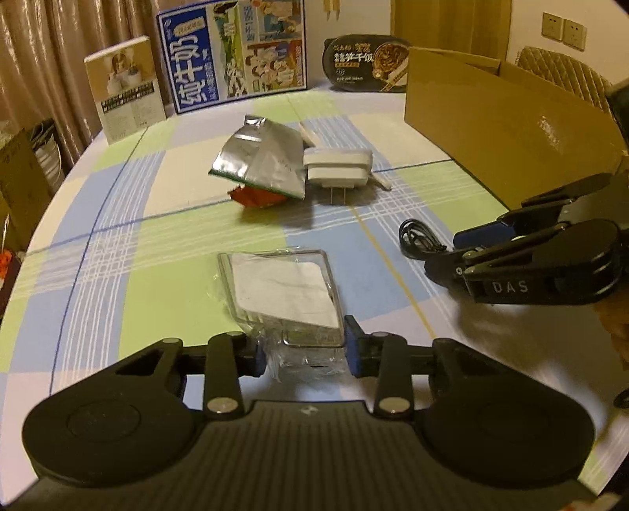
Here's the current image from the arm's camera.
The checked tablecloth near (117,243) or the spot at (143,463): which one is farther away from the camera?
the checked tablecloth near (117,243)
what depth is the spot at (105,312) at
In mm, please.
roughly 198 mm
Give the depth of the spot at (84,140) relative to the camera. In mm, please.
roughly 1121 mm
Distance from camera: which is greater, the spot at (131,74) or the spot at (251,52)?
the spot at (251,52)
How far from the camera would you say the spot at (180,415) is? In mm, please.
roughly 53 mm
